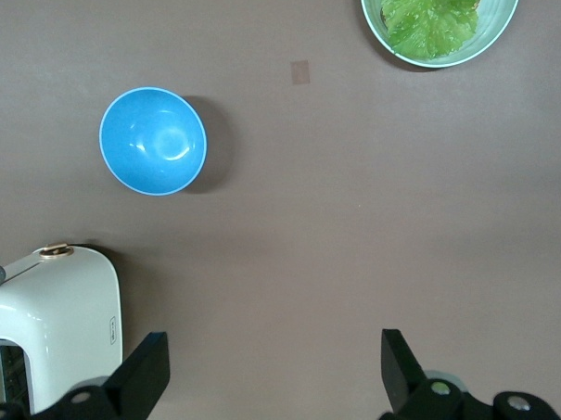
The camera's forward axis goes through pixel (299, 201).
Output the position of the toaster minus the position of the fingertips, along camera axes x right, y up, z backward, in centimeters.
(-26.9, -6.4, -25.2)
